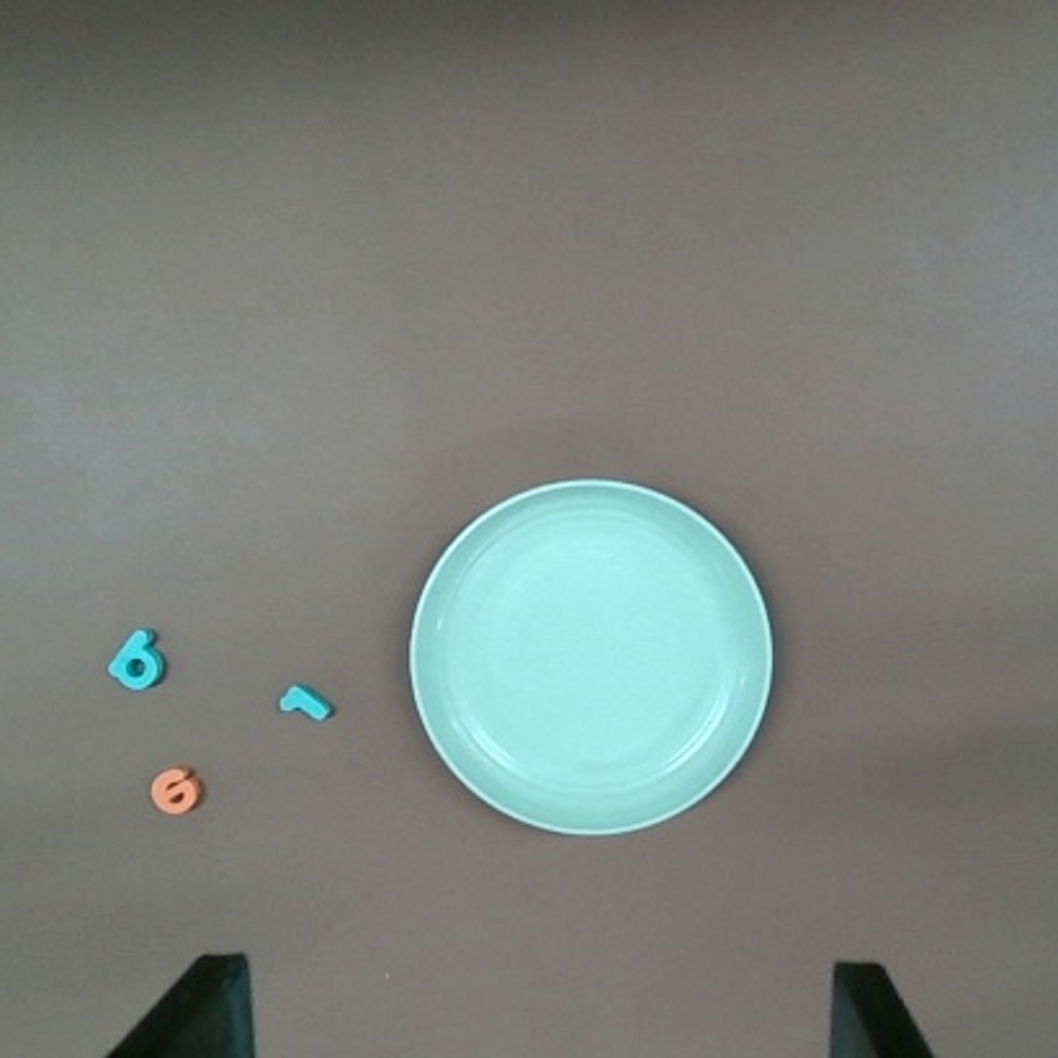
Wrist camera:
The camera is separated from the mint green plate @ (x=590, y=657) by 57 cm.
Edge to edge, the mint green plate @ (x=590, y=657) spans 20 cm.
